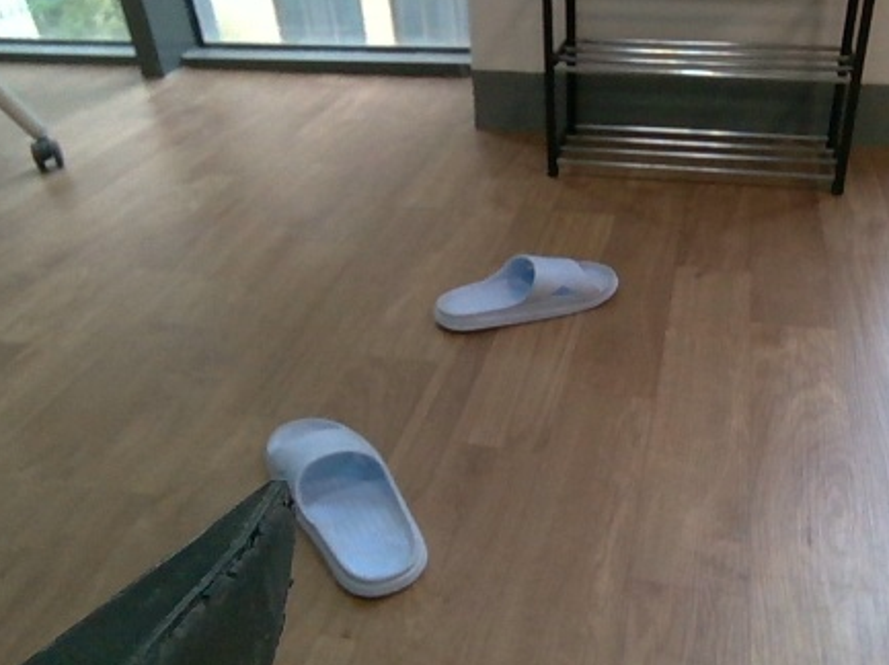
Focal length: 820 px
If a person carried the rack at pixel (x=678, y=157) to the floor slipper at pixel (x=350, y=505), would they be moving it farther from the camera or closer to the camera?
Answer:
closer
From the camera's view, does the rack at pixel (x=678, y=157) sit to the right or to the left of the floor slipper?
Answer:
right
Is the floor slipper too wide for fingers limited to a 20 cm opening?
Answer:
no
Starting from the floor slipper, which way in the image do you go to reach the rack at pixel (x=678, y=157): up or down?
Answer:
up
